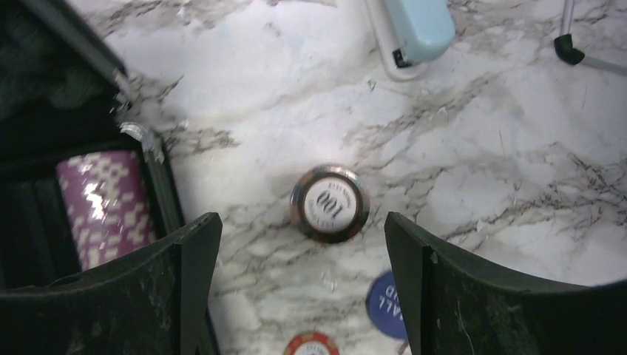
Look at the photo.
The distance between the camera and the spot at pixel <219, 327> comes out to 0.217 meters.
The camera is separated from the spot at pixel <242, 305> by 0.219 meters.
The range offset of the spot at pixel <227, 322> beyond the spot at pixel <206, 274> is 0.089 meters.
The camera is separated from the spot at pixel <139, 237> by 0.172 meters.
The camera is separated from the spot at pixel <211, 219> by 0.138 meters.
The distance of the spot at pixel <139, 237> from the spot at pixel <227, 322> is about 0.088 meters.
